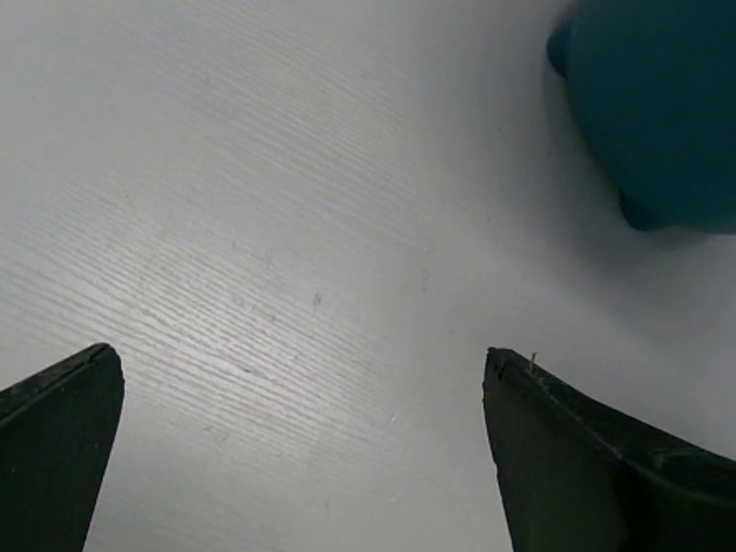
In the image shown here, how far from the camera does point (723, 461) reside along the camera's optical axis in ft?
0.288

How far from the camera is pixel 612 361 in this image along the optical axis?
1.330 feet

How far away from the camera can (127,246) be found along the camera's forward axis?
301 millimetres

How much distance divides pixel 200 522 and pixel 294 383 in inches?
3.07

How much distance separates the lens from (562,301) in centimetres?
39.9

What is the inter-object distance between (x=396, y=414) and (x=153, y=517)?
0.129m

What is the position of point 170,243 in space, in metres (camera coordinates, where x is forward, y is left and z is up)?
(0.310, 0.096, 0.016)

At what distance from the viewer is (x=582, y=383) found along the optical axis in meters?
0.393

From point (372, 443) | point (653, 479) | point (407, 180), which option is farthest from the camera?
point (407, 180)

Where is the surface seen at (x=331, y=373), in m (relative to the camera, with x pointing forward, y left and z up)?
(0.330, 0.019, -0.049)

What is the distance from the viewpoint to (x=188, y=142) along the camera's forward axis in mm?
324

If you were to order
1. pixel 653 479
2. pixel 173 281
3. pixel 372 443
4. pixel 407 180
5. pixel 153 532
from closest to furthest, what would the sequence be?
1. pixel 653 479
2. pixel 153 532
3. pixel 173 281
4. pixel 372 443
5. pixel 407 180

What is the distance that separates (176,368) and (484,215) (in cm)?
19.7

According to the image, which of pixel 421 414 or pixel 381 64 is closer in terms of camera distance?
pixel 421 414

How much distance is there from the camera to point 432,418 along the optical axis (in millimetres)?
348

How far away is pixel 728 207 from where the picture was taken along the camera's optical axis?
37.2cm

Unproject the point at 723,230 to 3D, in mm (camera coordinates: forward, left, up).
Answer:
(405, -213, 27)

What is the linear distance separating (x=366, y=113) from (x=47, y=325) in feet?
0.664

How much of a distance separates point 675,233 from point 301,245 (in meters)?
0.265

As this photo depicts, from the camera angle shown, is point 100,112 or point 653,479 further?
point 100,112

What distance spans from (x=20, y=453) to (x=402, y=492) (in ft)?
0.852

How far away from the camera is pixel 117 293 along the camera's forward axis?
29.5 centimetres

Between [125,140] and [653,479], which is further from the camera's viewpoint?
[125,140]
